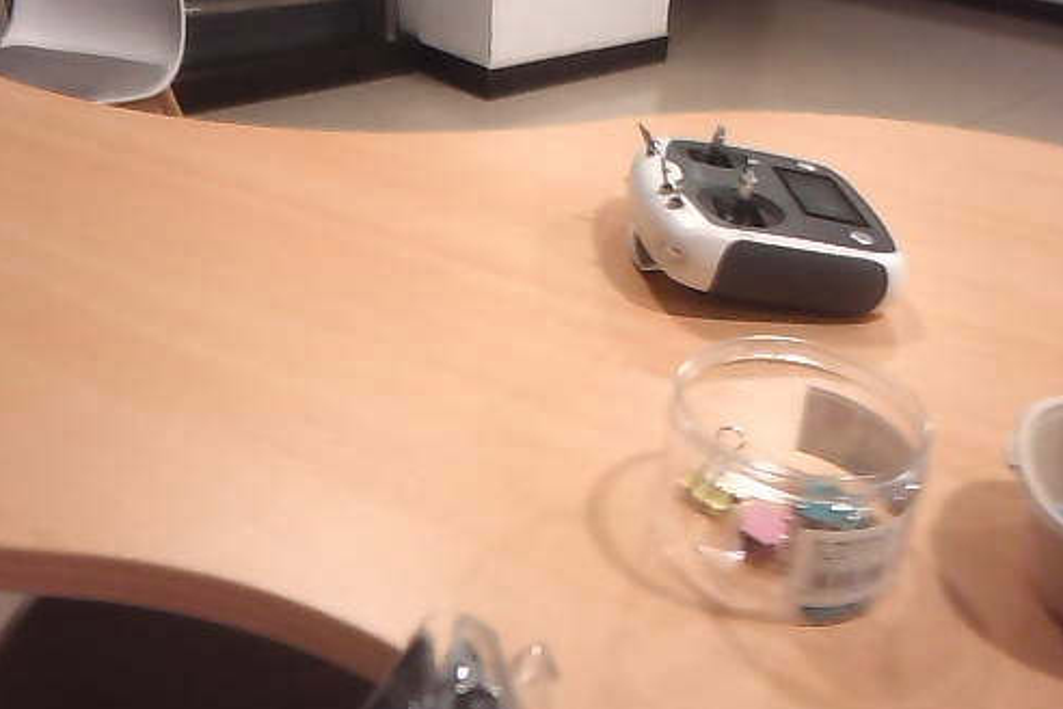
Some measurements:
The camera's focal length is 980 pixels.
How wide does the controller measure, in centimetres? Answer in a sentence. It measures about 16.2 centimeters.
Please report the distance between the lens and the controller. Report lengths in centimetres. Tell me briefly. 54.9 centimeters.
